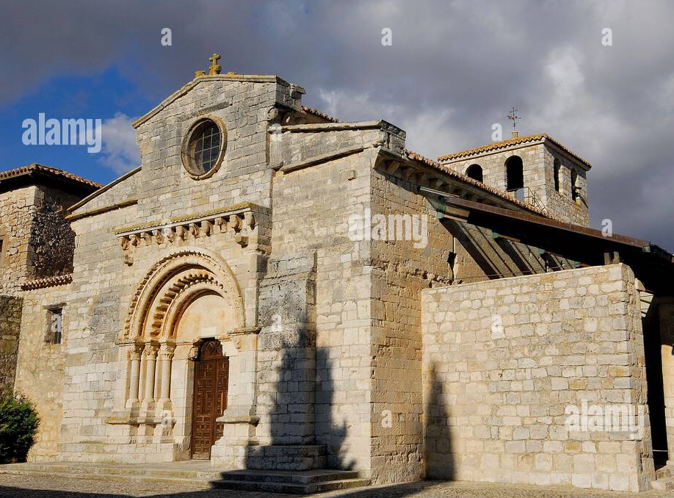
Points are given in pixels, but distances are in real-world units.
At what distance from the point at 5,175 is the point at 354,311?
13.6m

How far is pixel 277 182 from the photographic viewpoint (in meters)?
14.5

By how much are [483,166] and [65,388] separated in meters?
15.0

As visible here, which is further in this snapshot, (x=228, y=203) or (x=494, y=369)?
(x=228, y=203)

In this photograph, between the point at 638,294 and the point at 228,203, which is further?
the point at 228,203

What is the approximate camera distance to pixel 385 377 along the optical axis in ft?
41.8

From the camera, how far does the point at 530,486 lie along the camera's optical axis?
11.7 meters

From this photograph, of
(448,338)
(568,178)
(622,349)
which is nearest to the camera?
(622,349)

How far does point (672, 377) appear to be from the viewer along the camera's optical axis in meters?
13.0

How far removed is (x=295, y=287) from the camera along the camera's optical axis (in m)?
13.4

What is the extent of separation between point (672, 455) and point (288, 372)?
7.33m

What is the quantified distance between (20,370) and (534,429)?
14.4m

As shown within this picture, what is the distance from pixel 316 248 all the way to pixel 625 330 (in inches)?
225

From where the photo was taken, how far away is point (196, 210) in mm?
15544

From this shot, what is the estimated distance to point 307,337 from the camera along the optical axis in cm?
1307

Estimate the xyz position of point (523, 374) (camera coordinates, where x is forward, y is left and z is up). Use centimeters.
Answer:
(1225, -326, -218)

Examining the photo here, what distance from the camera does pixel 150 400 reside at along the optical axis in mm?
15543

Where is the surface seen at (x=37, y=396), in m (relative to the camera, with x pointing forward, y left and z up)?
(19.28, 7.81, -3.86)

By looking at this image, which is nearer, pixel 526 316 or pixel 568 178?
pixel 526 316

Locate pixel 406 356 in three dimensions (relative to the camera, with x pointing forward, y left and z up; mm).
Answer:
(13365, -1309, -2021)

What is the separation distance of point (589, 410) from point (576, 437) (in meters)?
0.49

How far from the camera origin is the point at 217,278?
14.6m

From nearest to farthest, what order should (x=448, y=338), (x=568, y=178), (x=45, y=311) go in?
(x=448, y=338)
(x=45, y=311)
(x=568, y=178)
